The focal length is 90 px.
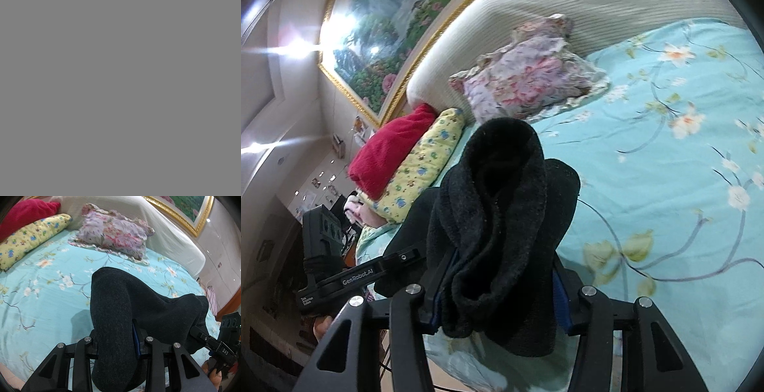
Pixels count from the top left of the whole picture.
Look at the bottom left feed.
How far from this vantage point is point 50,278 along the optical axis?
0.22m

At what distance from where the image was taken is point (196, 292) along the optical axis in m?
0.55

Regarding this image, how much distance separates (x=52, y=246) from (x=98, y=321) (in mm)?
462

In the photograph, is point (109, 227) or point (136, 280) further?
point (109, 227)

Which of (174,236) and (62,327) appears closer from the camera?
(62,327)

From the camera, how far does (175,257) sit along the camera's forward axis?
595mm

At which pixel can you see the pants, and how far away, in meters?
(135, 304), 0.142 meters

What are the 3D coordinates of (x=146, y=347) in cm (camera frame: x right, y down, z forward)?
(2.4, 4.3, 7.0)

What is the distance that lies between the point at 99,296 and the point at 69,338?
0.420 ft

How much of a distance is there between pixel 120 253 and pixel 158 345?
1.530 feet

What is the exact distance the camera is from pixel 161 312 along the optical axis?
145mm

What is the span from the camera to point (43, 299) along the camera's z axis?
17.9cm

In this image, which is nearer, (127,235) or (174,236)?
(127,235)

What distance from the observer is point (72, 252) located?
33.3cm

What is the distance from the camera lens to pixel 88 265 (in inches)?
12.45

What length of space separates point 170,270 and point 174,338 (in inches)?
22.44

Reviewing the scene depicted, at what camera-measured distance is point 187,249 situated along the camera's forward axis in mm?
551

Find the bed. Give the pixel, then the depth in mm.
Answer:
[44, 294], 189 mm

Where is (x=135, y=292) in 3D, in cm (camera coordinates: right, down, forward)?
(2.6, -0.8, 14.0)
